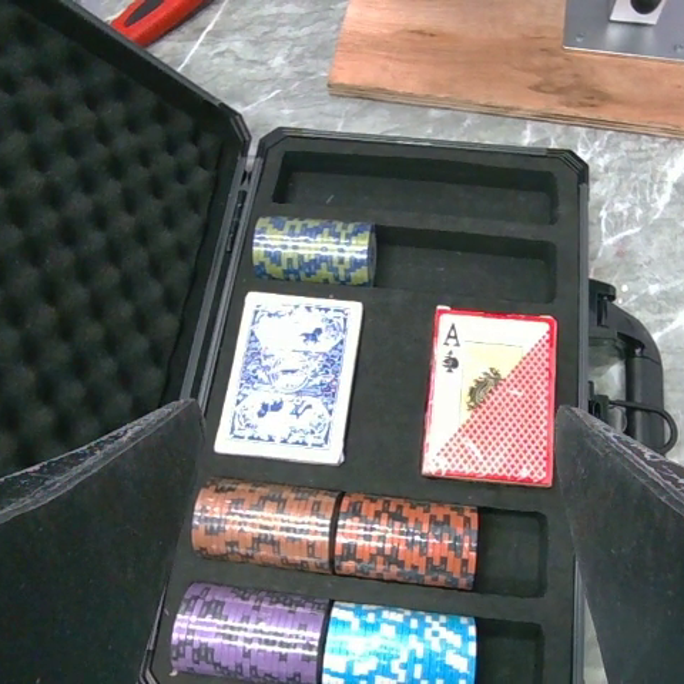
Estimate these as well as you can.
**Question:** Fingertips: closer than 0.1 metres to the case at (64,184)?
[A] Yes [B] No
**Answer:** B

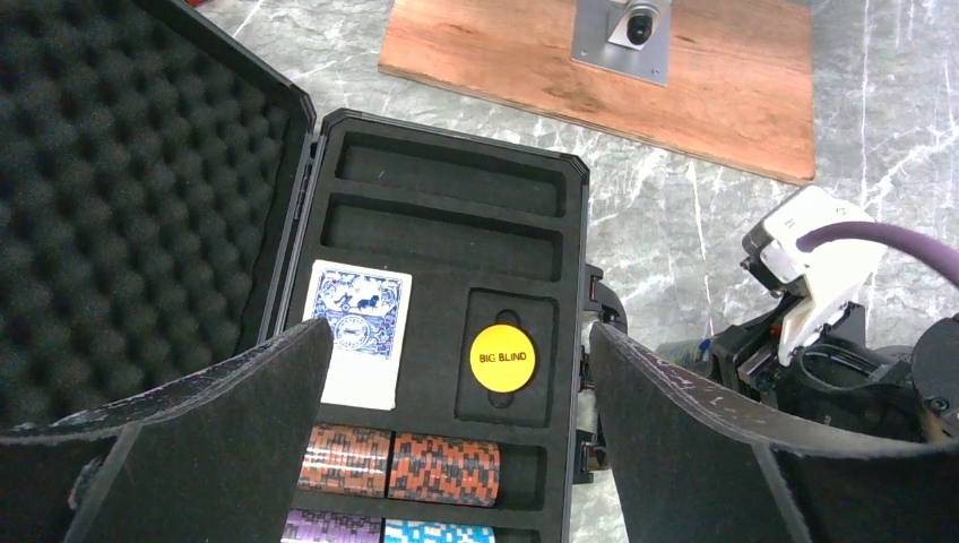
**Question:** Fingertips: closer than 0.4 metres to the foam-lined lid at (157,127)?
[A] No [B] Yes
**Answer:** B

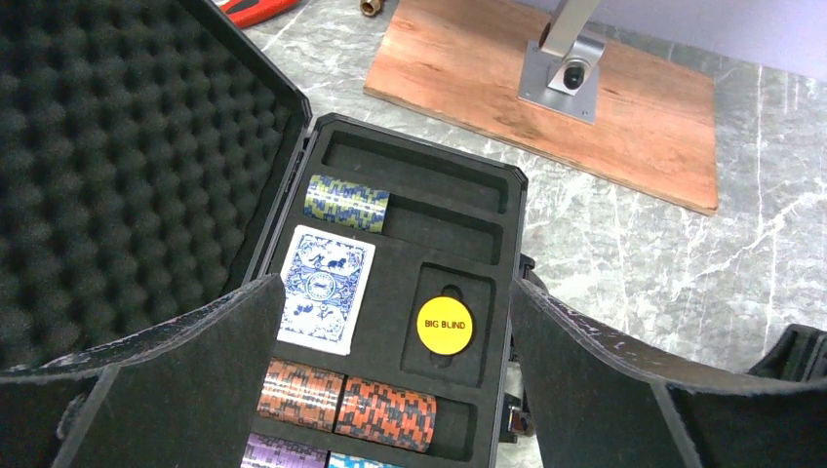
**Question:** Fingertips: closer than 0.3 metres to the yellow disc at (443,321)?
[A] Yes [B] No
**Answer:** A

